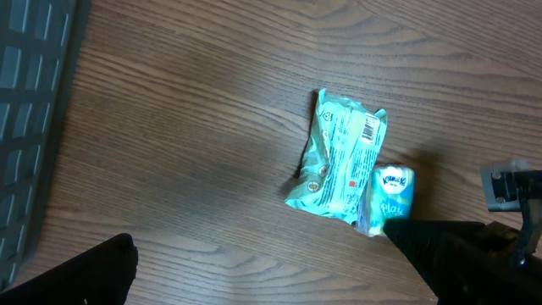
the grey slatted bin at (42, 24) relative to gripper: left 6.3in, up 2.7in and forward 5.5in
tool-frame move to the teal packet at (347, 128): right 2.9in, down 0.9in and forward 7.2in
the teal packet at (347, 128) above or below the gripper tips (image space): above
